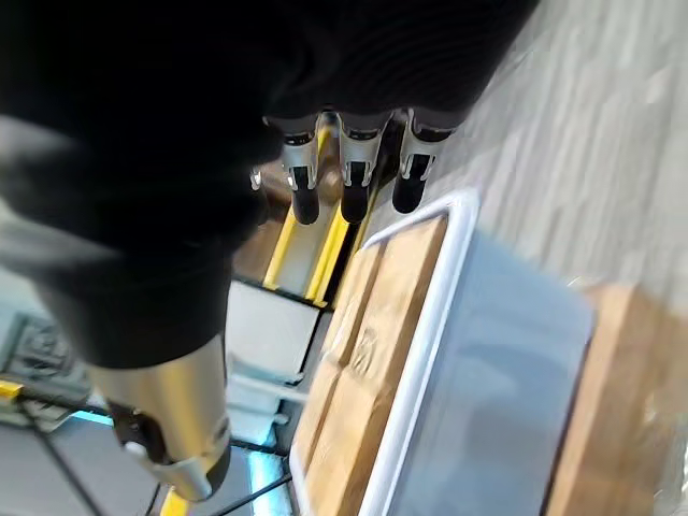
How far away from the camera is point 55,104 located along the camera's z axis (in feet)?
0.14

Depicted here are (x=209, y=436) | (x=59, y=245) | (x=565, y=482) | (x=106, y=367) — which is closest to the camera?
(x=59, y=245)

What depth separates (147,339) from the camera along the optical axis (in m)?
0.07

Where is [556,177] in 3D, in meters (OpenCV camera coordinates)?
(0.634, -0.263, 0.921)

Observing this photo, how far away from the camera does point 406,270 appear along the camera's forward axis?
52.7 centimetres

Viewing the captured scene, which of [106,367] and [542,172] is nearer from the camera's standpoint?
[106,367]

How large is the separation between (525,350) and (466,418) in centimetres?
13.8

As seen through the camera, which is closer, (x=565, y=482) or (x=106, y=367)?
(x=106, y=367)

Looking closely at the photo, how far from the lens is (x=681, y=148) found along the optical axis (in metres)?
0.61

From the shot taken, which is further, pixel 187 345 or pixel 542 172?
pixel 542 172

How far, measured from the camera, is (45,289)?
63 mm

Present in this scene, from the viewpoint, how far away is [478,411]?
45.1 centimetres

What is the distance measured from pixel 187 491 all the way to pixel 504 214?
1.16 meters

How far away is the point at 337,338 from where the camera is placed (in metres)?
0.68

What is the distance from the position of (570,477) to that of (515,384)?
0.16 metres

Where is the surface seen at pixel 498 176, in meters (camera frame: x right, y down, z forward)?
(0.610, -0.346, 1.201)

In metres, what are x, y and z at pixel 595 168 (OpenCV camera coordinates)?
(0.649, -0.253, 0.799)

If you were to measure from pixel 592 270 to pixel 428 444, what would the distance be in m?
0.59

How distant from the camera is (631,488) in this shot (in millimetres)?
478

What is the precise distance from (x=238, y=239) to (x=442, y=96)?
0.170ft

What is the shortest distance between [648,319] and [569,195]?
459 mm

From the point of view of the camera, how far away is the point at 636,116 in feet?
2.40

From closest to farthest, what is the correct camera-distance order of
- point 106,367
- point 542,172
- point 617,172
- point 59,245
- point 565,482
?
point 59,245 < point 106,367 < point 565,482 < point 617,172 < point 542,172
